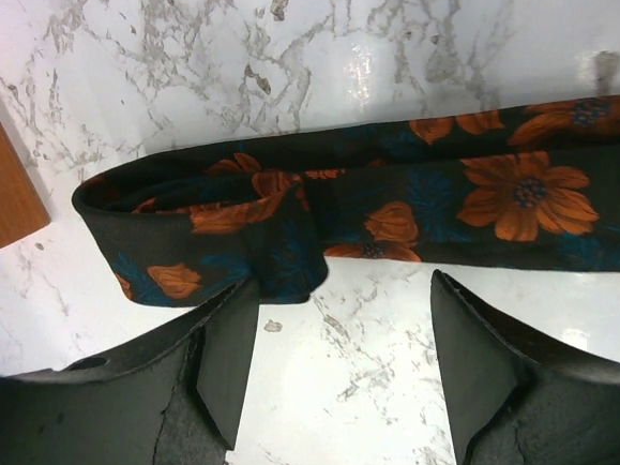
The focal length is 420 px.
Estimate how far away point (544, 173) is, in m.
0.13
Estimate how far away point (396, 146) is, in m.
0.15
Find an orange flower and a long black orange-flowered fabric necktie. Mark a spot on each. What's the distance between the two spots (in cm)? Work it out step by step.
Orange flower: pixel (522, 195), depth ≈ 13.9 cm
Long black orange-flowered fabric necktie: pixel (568, 186), depth ≈ 13.3 cm
Offset across the image ≈ 1.3 cm
Depth offset = 13.9 - 13.3 = 0.6 cm
Distance = √(offset across the image² + depth offset²) = √(1.3² + 0.6²) = 1.4 cm
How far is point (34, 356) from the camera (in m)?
0.29
